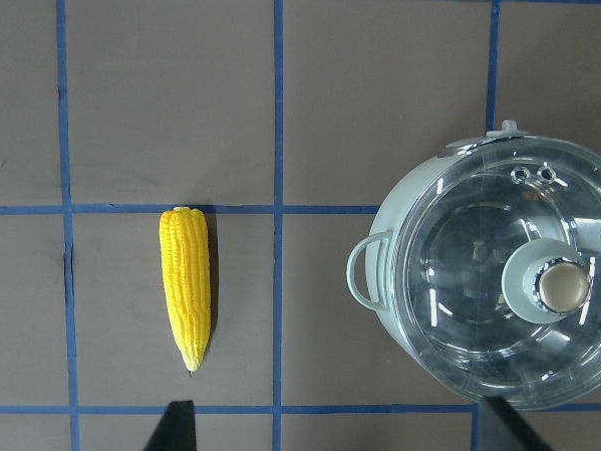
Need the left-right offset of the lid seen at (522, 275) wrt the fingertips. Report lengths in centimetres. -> Laterally, the lid seen at (522, 275) lies away from the gripper tips by 16.7 centimetres to the right.
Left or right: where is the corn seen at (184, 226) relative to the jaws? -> The corn seen at (184, 226) lies to the gripper's left.
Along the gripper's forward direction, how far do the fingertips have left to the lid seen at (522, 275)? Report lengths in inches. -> Along where the gripper points, the separation between its tips and the lid seen at (522, 275) is 8.3 inches.
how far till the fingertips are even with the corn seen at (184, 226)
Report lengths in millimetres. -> Projected onto the approach axis, the distance from the fingertips to the corn seen at (184, 226) comes to 334 millimetres.
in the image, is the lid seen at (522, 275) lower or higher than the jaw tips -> In the image, the lid seen at (522, 275) appears higher than the jaw tips.
